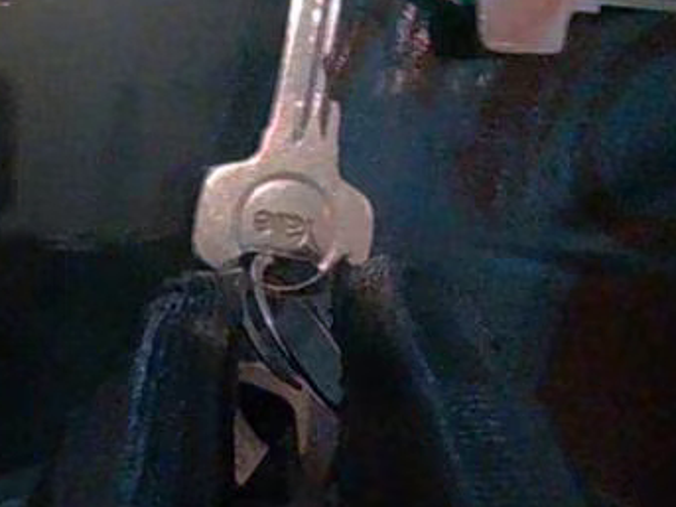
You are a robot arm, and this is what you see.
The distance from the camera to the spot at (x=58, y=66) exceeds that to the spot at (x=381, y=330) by 24 millimetres.
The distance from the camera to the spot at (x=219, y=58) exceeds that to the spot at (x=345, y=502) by 26 millimetres.
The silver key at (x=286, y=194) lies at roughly 104 millimetres from the camera.
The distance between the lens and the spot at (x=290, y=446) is 106 millimetres.
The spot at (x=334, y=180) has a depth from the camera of 106 millimetres.
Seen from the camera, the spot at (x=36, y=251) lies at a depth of 111 millimetres.
